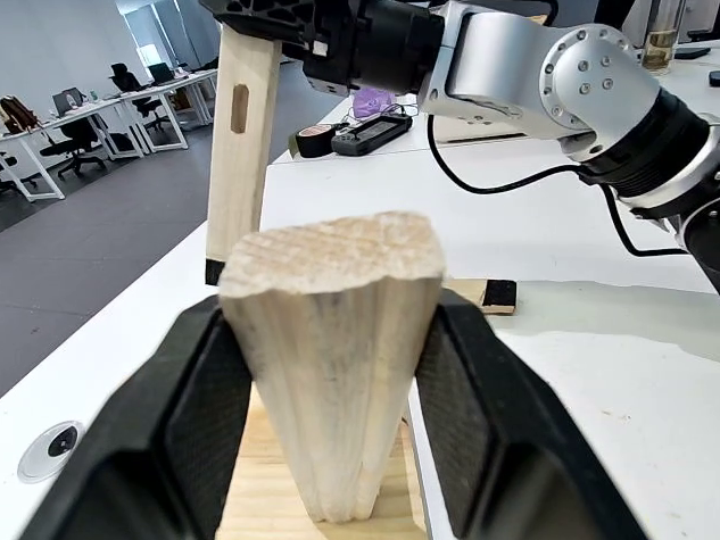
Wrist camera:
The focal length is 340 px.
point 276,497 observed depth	19.5 cm
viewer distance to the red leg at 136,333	not in the image
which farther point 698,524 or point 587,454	point 698,524
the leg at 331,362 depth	7.8 cm
